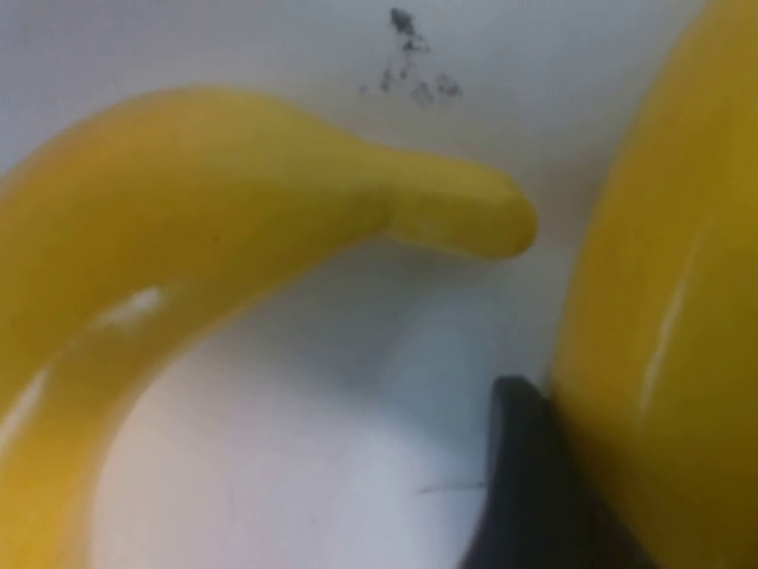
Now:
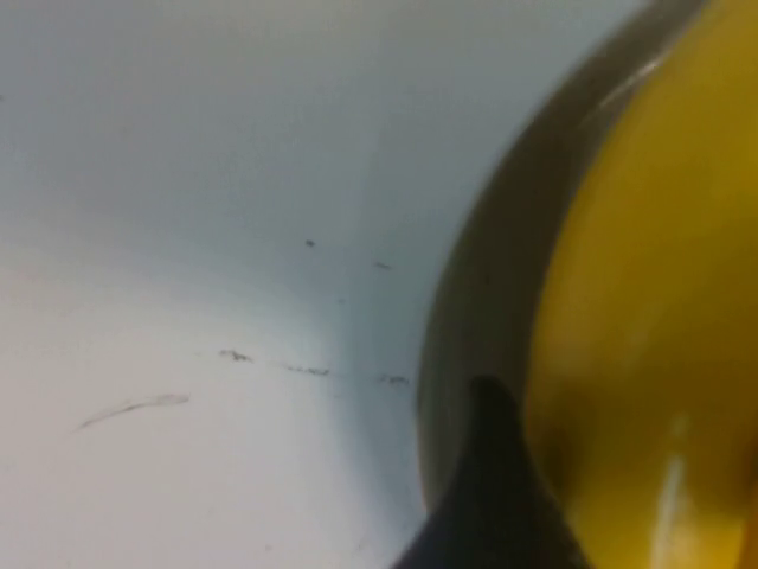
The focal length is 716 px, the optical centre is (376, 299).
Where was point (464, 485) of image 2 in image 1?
on the gripper
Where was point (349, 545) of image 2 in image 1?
out of view
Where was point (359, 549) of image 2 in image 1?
out of view
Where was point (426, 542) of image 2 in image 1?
on the gripper
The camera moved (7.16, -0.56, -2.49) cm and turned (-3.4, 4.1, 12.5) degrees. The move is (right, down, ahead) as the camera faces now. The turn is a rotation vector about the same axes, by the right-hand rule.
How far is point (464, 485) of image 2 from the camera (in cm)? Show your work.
Match in image 1: it moves with the camera, so can't triangulate
Depth by eye ≈ 8.7 cm
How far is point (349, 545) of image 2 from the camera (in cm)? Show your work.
Match in image 1: out of view, so can't triangulate
Depth by eye ≈ 17.3 cm
